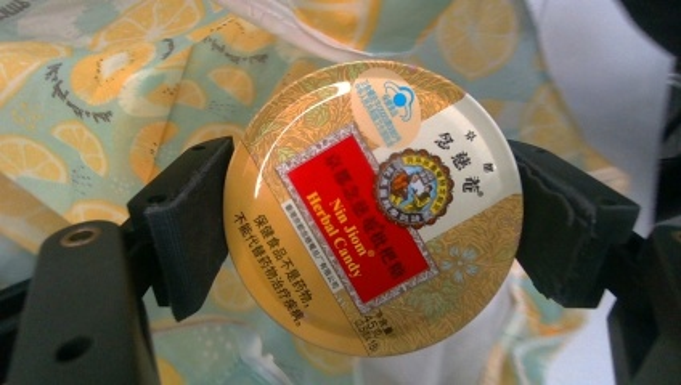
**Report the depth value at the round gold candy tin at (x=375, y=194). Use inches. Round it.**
Somewhere near 3in.

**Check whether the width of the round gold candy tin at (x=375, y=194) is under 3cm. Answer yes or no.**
no

